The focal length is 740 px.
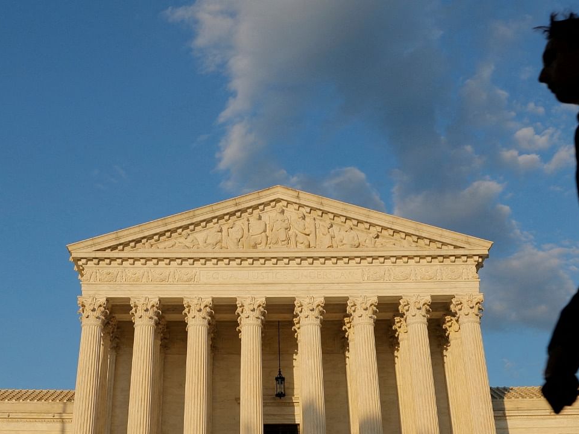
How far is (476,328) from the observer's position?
3026 cm

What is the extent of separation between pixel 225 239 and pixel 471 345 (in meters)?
11.2

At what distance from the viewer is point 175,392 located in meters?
32.4

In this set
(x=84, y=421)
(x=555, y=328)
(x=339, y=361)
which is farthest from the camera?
(x=339, y=361)

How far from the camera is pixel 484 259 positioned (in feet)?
103

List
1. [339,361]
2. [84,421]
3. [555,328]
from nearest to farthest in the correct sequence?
[555,328] → [84,421] → [339,361]

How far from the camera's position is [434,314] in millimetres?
32879

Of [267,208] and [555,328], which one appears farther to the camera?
[267,208]

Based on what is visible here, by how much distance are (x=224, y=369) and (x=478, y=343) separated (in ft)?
37.0

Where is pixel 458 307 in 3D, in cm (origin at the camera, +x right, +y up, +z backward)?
(705, -378, -3055)

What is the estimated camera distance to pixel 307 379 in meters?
29.1

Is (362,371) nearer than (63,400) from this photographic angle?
Yes

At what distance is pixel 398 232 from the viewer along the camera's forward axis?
103 ft

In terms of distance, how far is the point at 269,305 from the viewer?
104ft

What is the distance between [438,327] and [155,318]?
41.5ft

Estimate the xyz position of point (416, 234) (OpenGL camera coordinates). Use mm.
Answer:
(5412, -760, -31184)

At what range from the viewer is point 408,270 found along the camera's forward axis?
30979 millimetres

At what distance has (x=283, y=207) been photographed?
1265 inches

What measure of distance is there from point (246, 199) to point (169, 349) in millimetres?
7606

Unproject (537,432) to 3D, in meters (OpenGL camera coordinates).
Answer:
(11.83, -10.28, -34.66)

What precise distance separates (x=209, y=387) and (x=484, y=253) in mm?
12951

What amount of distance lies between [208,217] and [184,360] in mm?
6565
